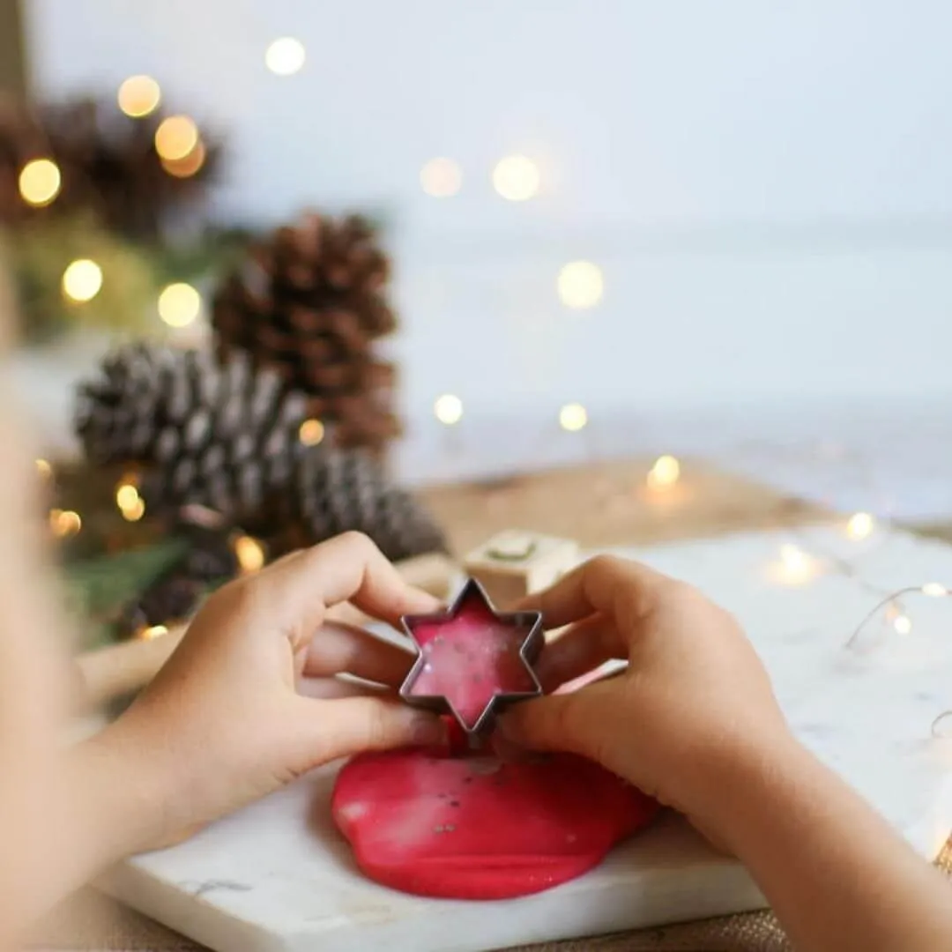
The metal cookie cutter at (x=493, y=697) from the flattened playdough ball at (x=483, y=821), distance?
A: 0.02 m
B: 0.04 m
B
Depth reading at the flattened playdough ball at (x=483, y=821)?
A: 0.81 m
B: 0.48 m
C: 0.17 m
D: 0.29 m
B
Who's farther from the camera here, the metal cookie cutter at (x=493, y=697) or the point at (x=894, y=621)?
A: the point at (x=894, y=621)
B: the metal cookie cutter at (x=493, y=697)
A
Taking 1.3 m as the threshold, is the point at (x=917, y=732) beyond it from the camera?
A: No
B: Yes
A
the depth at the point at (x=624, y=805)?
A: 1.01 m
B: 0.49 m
B
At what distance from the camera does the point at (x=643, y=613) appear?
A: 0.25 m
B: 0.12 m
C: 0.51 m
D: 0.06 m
C
